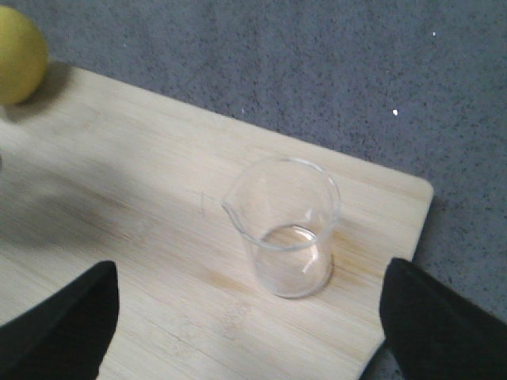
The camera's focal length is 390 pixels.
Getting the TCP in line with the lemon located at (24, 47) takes 6.9 inches left and 2.4 inches up.
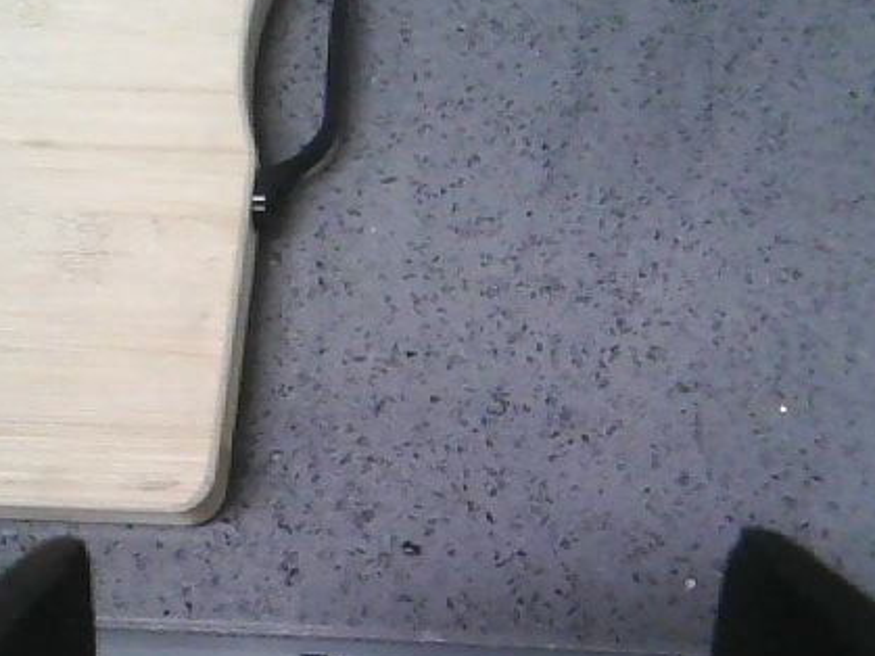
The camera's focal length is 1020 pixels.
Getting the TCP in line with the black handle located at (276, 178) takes 1.5 inches left and 0.4 inches up.
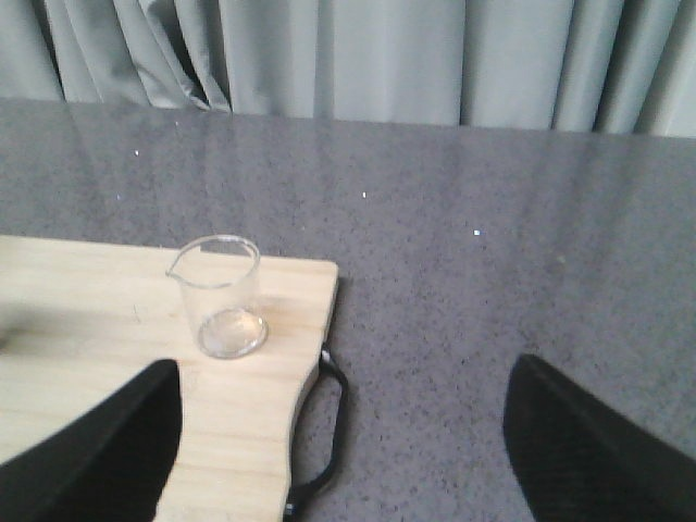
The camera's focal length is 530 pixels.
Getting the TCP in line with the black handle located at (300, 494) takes 0.9 inches left and 5.1 inches down.
